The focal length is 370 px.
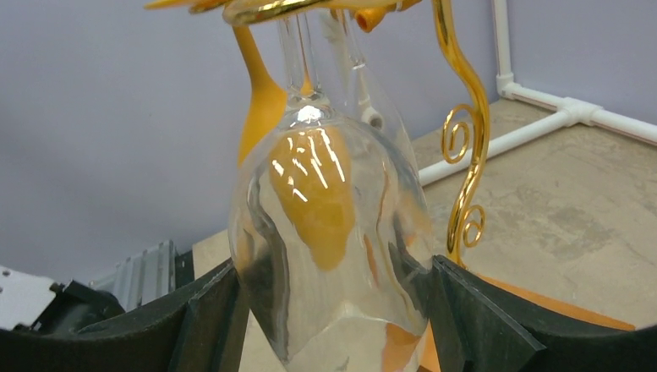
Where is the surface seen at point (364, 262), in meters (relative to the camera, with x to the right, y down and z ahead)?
(0.010, 0.021, 0.102)

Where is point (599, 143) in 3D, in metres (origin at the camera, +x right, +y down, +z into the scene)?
(0.413, -0.065, 0.537)

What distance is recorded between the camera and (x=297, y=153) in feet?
0.327

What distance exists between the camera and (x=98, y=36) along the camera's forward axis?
1.681ft

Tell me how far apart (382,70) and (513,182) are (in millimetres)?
308

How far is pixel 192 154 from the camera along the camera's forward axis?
2.027 feet

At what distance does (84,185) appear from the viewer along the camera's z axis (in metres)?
0.580

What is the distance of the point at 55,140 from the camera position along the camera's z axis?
54.2 cm

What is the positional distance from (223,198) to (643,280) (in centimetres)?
59.7

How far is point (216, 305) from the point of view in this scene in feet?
0.342

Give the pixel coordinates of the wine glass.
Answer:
[335, 233]

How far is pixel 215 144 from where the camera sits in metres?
0.624

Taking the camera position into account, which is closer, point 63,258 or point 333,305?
point 333,305

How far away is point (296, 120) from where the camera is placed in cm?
10.5

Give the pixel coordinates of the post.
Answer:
(462, 149)

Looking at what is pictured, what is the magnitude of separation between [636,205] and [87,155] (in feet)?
2.459

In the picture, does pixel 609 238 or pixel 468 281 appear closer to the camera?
pixel 468 281

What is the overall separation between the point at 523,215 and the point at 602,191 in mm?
106

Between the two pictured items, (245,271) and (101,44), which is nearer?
(245,271)
